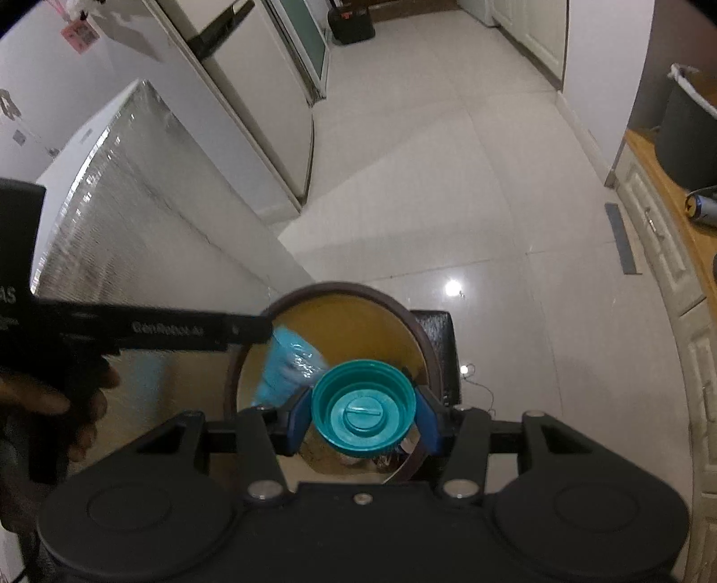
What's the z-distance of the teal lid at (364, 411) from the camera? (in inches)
The camera is separated from the teal lid at (364, 411) by 5.1 in.

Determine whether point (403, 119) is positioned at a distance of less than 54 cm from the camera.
No.

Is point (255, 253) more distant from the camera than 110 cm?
No.

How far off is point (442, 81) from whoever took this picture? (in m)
Seen from the camera, point (442, 81) lies at a depth of 1.218 m.

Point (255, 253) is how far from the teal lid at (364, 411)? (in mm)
The teal lid at (364, 411) and point (255, 253) sit about 500 mm from each other.

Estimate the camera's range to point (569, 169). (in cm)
Seen from the camera, point (569, 169) lies at a depth of 90.0 cm.

